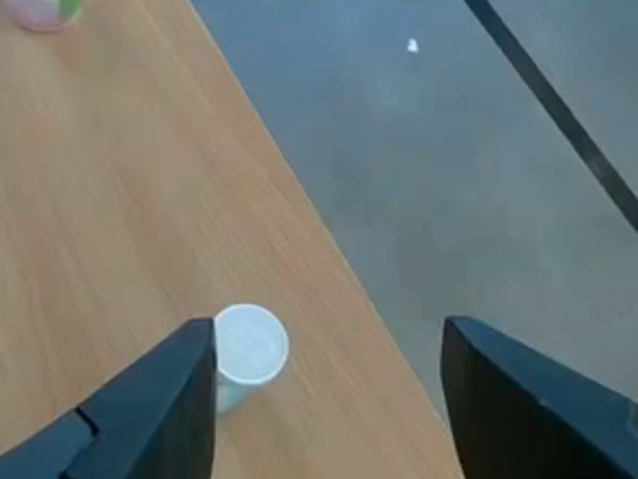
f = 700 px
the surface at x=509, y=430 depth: 3.3 in
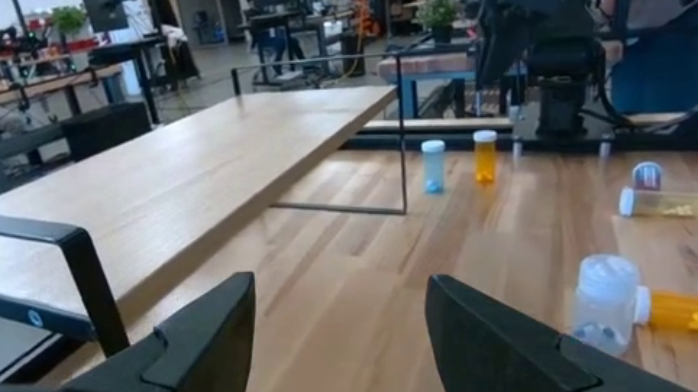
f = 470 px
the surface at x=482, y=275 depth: 16.4 in
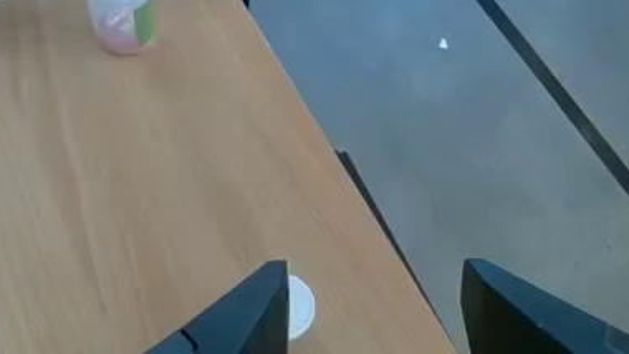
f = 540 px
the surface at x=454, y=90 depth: 67.3 in
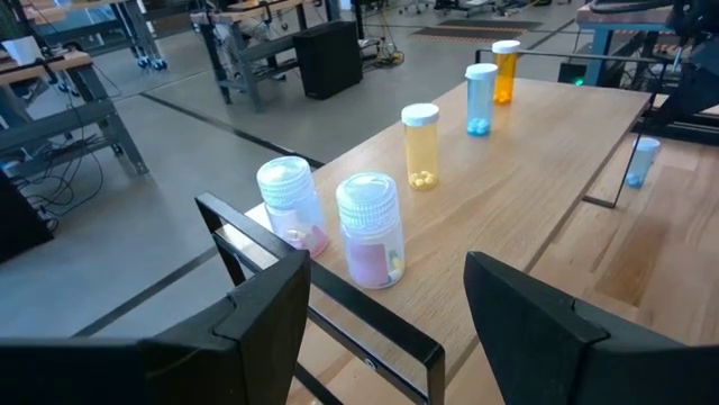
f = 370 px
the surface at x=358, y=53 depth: 135.0 in
